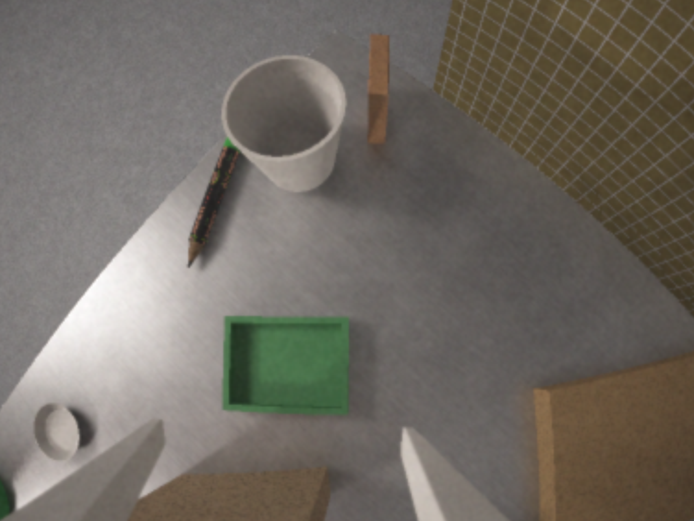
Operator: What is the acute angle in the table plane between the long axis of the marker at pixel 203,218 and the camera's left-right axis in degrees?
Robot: 74°.
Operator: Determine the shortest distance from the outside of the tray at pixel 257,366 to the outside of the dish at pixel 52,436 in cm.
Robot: 13.2 centimeters.
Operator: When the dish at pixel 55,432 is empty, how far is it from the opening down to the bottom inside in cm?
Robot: 0.9 centimeters.
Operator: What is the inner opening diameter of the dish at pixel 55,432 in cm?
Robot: 5.0 centimeters.
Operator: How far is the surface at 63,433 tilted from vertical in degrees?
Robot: 90°.
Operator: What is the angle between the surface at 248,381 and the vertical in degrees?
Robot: 90°.
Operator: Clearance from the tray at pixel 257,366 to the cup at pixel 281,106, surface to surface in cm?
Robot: 9.6 centimeters.
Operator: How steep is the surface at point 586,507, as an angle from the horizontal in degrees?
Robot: 0°.
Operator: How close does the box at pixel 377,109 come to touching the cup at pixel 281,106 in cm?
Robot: 1.8 centimeters.
